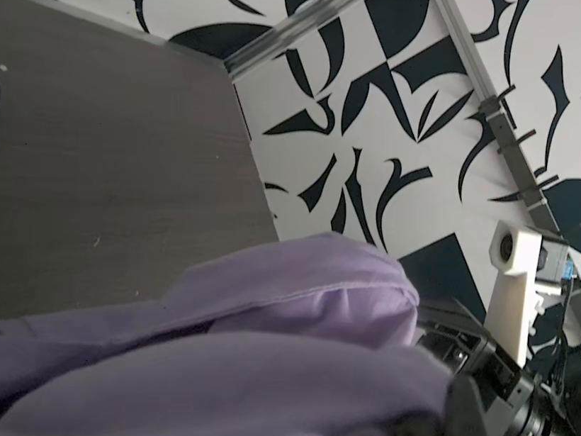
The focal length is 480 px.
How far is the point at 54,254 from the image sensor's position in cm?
62.0

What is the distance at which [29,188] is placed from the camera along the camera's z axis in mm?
624

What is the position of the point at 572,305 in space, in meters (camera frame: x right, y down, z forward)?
(0.435, 0.135, 0.678)

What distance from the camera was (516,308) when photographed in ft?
0.982

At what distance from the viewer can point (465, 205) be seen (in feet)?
2.615

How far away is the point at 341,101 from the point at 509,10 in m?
0.359

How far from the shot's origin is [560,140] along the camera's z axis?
698mm

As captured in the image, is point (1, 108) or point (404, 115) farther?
point (404, 115)

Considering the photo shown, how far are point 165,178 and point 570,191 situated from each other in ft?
2.065

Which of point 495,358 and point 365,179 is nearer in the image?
point 495,358

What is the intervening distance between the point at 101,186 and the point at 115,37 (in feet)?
0.809

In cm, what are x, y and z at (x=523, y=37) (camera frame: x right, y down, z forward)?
(39.7, -28.9, 72.4)

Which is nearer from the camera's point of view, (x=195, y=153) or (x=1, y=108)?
(x=1, y=108)

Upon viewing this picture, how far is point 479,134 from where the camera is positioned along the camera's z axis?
775mm

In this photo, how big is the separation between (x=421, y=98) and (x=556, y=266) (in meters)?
0.587

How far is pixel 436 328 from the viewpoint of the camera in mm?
310

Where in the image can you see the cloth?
(144, 395)

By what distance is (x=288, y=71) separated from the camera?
0.994m
